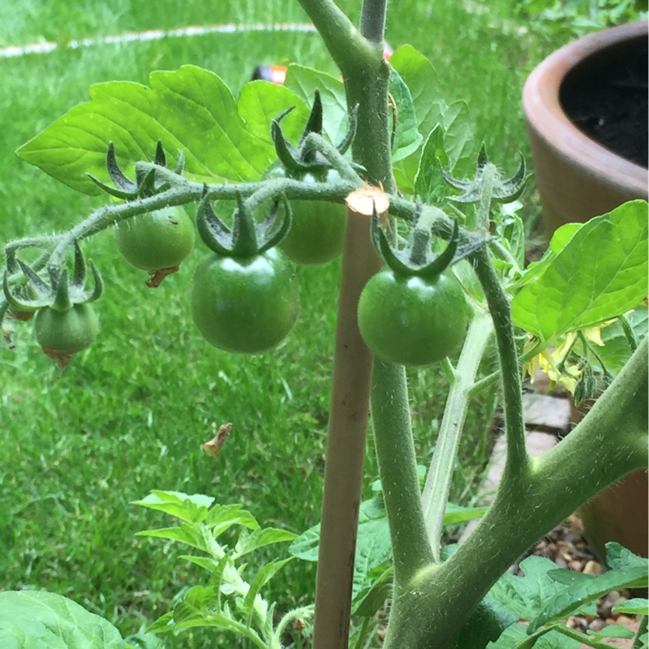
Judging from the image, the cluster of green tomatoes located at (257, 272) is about 92 millimeters long.
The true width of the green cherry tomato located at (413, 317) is 23 millimeters.
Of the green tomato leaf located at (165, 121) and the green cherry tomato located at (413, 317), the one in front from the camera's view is the green cherry tomato.
